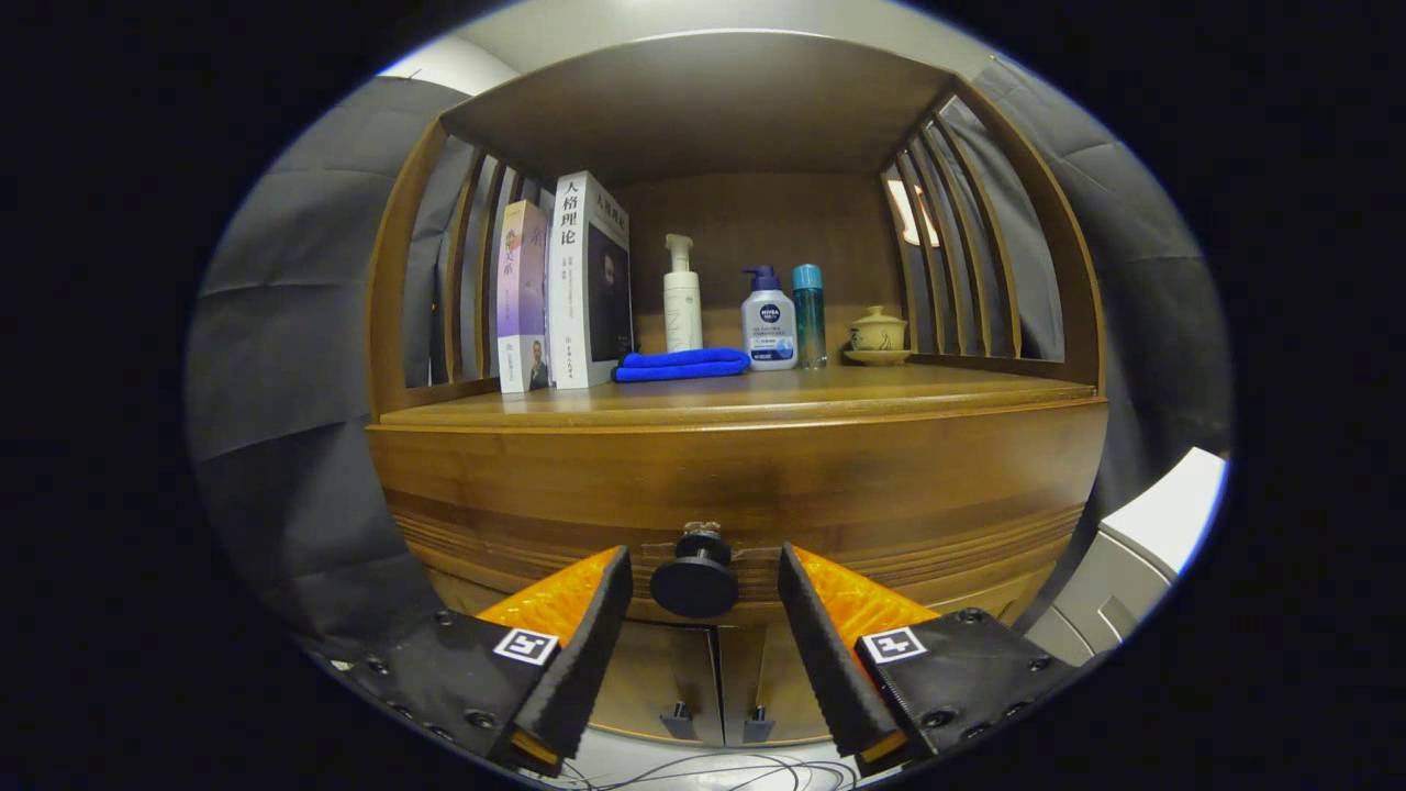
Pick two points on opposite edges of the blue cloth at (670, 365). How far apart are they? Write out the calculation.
True span ≈ 13.4 cm
Opposite edges: (614, 369), (749, 360)
Span in the image = √((749 - 614)² + (369 - 360)²) = 135 px
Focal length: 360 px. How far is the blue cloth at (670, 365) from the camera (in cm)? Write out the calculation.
Depth = focal length · true span / span in the image = 360 · 13.4 / 135 = 35.7 cm
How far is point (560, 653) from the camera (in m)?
0.063
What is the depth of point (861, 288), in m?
0.464
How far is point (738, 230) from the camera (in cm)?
46.9
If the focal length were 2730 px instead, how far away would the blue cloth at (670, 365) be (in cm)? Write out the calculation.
Depth = focal length · true span / span in the image = 2730 · 13.4 / 135 = 271.0 cm
